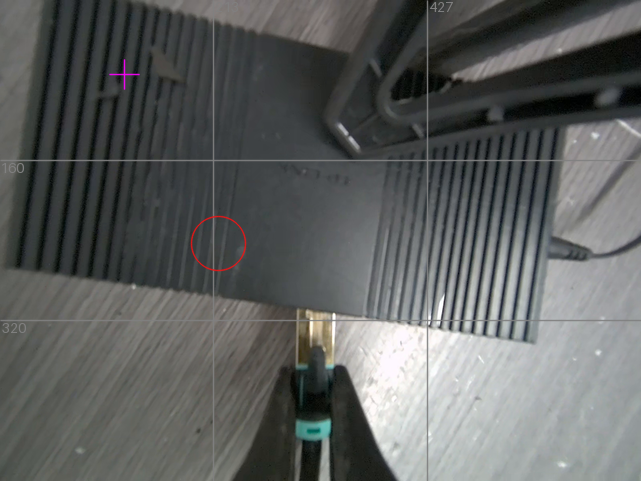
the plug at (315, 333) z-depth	8.6 cm
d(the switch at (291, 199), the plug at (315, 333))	4.0 cm
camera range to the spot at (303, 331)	8.6 cm
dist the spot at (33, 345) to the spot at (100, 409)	3.0 cm
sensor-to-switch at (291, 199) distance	7.5 cm
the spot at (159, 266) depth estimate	7.0 cm
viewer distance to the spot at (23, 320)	8.7 cm
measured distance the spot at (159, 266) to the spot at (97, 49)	5.5 cm
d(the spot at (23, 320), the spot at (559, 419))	20.4 cm
